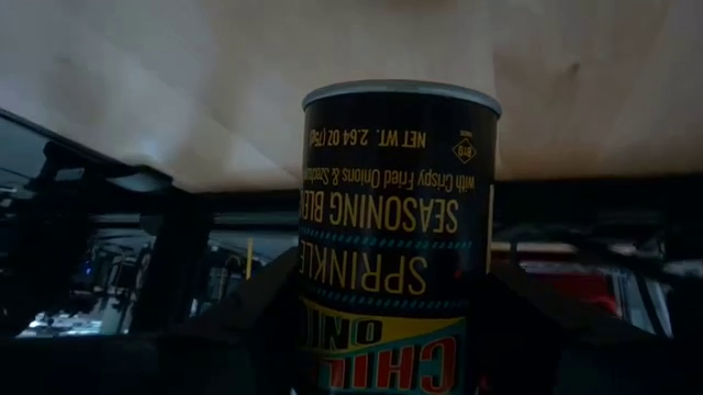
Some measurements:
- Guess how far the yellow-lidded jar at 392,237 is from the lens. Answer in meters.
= 0.071
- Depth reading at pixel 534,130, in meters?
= 0.158
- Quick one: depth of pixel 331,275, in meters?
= 0.074
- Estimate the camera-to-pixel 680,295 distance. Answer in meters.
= 0.179
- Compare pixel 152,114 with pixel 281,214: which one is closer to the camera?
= pixel 152,114
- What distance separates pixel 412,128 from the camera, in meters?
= 0.071
